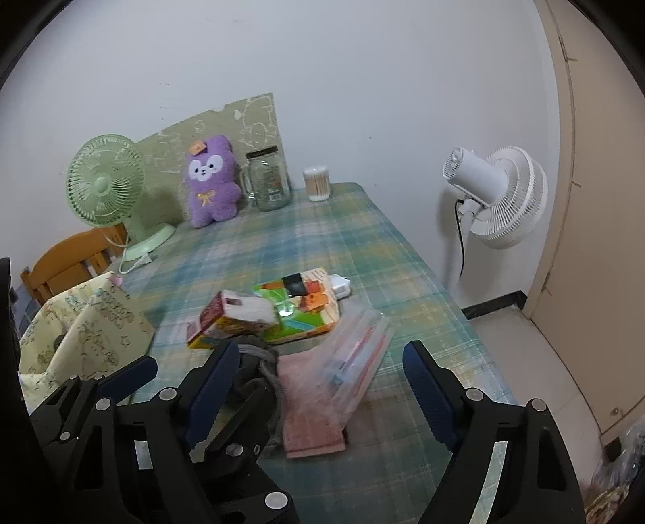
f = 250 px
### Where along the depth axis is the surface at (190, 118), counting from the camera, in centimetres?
Its depth is about 48.2 centimetres.

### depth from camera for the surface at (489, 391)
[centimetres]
It's roughly 14.1 centimetres from the lens.

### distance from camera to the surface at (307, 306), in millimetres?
Its depth is about 216 millimetres.

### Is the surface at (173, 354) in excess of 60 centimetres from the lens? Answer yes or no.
No

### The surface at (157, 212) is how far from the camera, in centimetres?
Close to 61.0 centimetres.

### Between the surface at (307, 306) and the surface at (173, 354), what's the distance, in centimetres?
16.2 centimetres or so.

